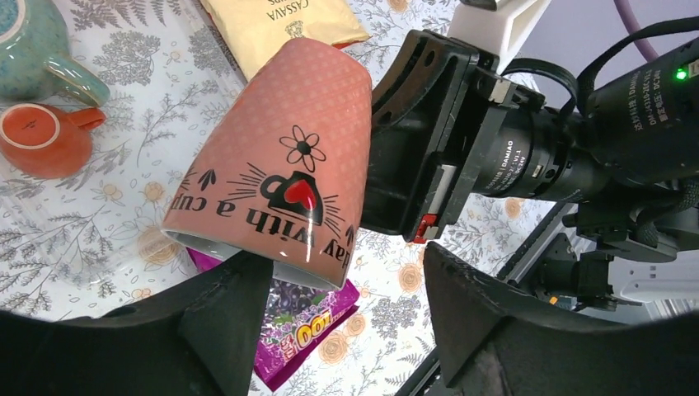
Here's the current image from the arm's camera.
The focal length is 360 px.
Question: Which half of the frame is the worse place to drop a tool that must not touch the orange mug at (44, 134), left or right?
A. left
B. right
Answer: A

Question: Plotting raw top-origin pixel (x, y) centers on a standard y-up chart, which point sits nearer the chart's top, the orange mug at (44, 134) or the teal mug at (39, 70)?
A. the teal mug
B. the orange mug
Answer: B

